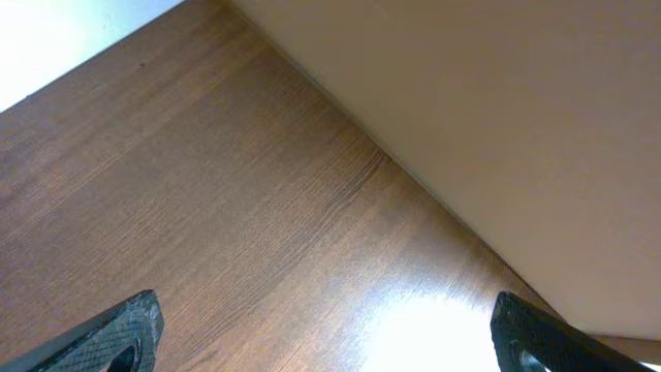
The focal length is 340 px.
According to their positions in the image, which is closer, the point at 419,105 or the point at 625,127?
the point at 625,127

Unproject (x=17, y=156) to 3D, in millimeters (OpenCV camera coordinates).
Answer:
(-403, -37, 431)

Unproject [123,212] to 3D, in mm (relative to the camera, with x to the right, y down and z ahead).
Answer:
(-268, 36, 437)

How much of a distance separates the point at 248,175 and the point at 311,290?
186 millimetres

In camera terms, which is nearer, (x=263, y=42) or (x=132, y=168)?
(x=132, y=168)

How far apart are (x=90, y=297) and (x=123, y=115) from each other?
24.6 cm

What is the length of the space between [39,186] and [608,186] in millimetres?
654

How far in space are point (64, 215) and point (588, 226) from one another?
632 mm

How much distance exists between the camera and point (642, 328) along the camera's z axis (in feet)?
1.400

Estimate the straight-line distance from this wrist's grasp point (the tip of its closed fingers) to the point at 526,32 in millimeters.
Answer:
303

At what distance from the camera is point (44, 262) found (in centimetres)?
40.4

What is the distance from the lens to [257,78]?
1.748 ft

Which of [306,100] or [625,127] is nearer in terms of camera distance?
[625,127]

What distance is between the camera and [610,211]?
344 mm

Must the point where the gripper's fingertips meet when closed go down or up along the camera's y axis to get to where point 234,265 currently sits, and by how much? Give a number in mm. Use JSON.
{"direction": "down", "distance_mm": 72}

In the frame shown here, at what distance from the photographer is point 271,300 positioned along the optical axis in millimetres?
444

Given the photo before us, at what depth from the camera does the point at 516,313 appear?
0.271ft

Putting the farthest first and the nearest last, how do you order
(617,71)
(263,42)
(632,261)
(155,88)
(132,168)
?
1. (263,42)
2. (155,88)
3. (132,168)
4. (632,261)
5. (617,71)

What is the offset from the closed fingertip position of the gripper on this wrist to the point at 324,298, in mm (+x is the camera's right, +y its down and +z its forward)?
(-3, 120, 364)

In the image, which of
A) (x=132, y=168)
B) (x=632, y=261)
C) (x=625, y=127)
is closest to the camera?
(x=625, y=127)

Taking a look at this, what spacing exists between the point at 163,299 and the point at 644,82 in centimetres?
52.5

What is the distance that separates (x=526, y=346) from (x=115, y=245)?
0.472 m

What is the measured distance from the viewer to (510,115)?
0.348 meters

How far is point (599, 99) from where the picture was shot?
0.920 feet

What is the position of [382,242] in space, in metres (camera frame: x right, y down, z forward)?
(0.082, 0.085, 0.498)

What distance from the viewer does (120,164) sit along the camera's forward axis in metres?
0.453

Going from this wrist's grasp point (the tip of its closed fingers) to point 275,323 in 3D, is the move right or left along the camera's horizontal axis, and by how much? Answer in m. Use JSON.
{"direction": "left", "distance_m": 0.068}
